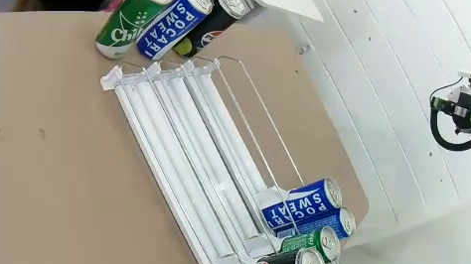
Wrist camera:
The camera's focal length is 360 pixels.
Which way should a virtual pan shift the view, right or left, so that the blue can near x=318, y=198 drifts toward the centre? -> right
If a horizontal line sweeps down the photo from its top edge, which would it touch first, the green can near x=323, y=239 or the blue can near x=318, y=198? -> the blue can
